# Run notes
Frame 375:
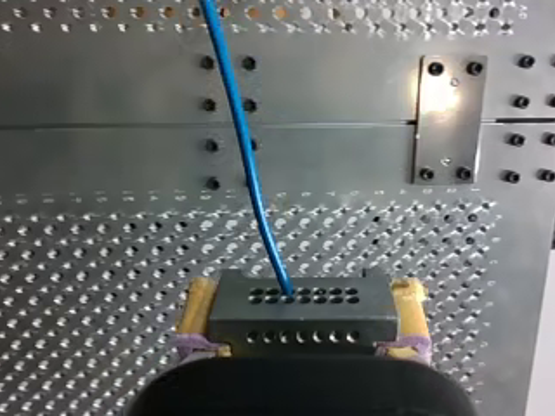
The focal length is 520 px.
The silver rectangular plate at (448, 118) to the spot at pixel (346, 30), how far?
10.4 centimeters
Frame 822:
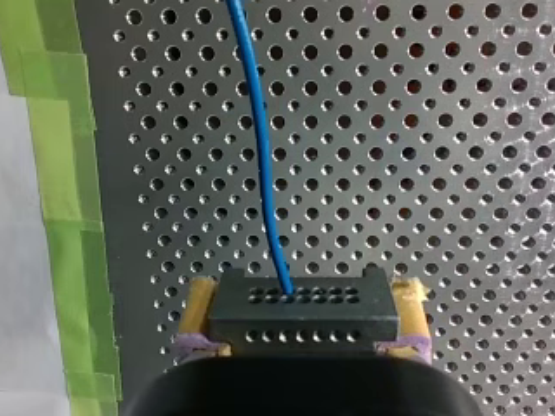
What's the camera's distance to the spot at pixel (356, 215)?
33.8 centimeters
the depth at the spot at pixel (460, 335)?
36.4 centimeters
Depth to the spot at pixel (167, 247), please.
35.7 centimeters
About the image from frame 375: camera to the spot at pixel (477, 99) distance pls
40.0 centimeters
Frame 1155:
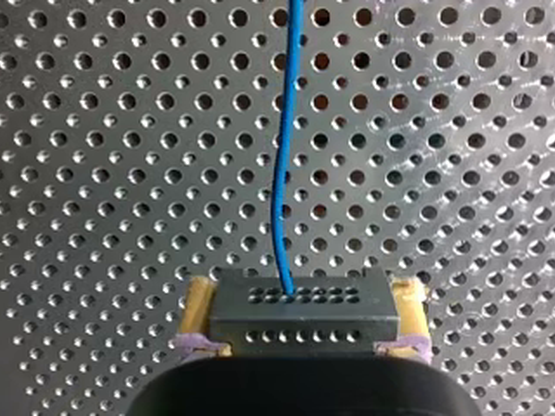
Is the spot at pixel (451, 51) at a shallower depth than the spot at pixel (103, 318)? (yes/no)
yes
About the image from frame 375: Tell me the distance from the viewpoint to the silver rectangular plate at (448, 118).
40.4 centimeters
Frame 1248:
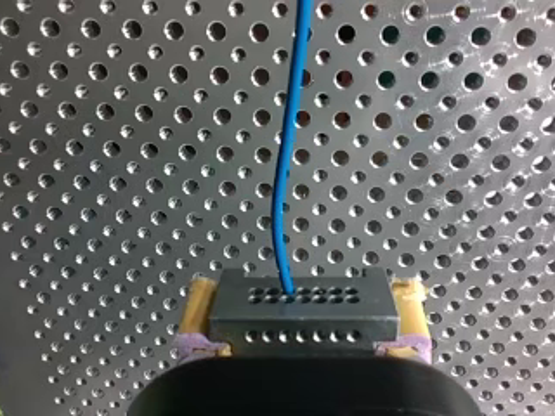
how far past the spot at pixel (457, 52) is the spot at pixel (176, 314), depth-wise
8.7 centimeters
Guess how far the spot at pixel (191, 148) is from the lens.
28.4 centimeters
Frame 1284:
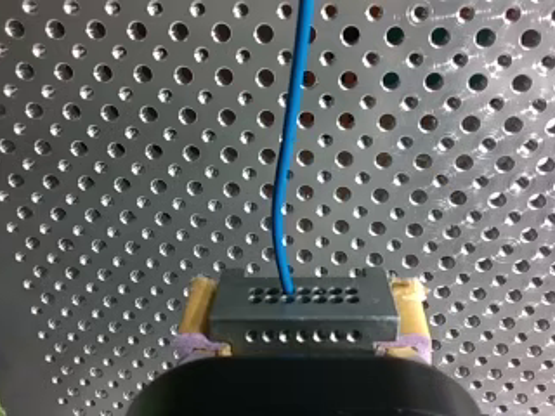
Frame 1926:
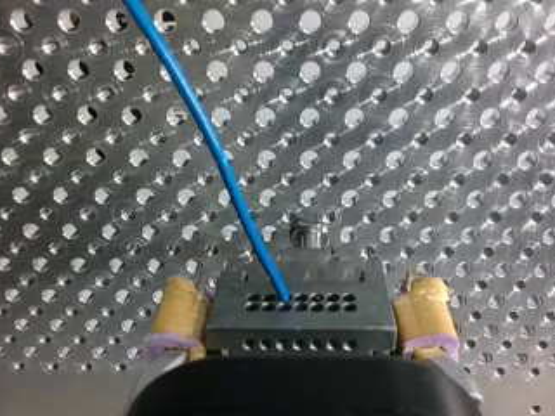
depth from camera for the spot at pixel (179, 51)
22.6 centimeters
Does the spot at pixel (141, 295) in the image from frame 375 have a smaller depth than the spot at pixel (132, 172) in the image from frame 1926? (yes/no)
no
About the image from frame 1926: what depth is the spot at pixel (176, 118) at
23.9 centimeters
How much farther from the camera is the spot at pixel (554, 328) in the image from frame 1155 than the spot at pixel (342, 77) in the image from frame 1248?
4.4 centimeters
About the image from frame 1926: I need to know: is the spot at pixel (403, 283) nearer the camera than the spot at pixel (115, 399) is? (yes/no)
yes
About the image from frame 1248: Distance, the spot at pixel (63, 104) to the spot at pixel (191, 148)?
6.7 centimeters
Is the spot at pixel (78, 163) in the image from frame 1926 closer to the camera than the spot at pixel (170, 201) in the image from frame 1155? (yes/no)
yes
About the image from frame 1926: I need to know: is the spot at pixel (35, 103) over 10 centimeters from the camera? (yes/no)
yes
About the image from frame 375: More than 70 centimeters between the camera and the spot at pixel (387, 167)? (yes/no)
no
